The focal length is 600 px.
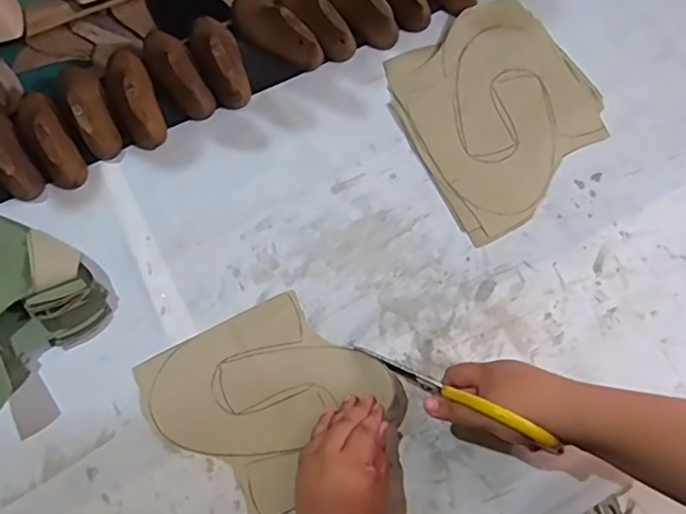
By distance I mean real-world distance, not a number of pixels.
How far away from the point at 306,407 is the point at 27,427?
28.2 centimetres

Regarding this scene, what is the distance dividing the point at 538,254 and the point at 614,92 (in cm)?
23.2

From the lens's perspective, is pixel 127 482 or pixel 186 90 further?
pixel 186 90

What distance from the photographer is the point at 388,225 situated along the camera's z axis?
668 millimetres

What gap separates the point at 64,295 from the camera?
596mm

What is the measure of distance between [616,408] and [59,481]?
0.512 metres

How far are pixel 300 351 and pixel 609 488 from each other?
1.063ft

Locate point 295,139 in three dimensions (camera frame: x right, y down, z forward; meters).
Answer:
(-0.056, -0.138, 0.713)

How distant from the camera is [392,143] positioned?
0.707 meters

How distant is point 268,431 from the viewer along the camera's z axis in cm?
58.6

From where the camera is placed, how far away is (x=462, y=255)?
0.649 metres

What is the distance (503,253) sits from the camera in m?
0.650

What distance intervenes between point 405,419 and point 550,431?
0.159 metres

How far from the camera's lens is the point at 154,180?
2.300 feet

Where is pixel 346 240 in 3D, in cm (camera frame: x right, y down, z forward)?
(0.4, -1.8, 66.3)

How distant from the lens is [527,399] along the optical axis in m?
0.486

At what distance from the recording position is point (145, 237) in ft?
2.202

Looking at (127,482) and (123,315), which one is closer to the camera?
(127,482)

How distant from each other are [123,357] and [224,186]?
0.719ft

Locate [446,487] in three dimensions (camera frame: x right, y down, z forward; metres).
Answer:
(0.098, 0.218, 0.557)
